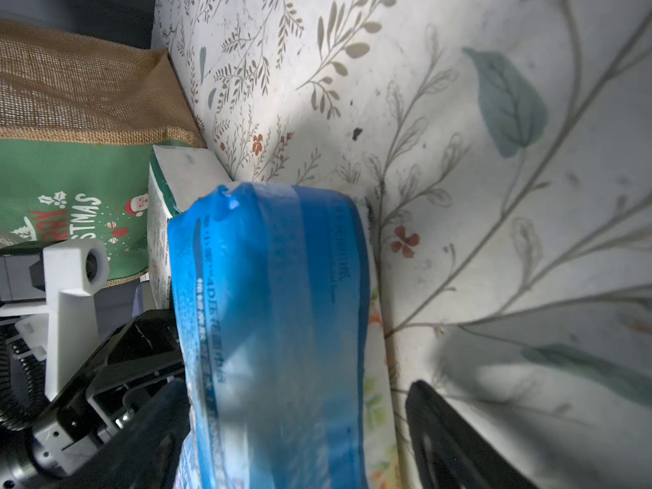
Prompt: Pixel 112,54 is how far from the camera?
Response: Its depth is about 28.5 cm.

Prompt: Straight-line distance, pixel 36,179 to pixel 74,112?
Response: Looks like 6.2 cm.

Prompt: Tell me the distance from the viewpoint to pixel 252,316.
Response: Approximately 7.6 cm.

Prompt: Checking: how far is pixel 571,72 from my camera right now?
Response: Estimated at 7.4 cm.

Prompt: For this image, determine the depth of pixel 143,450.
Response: Depth: 6.6 cm.

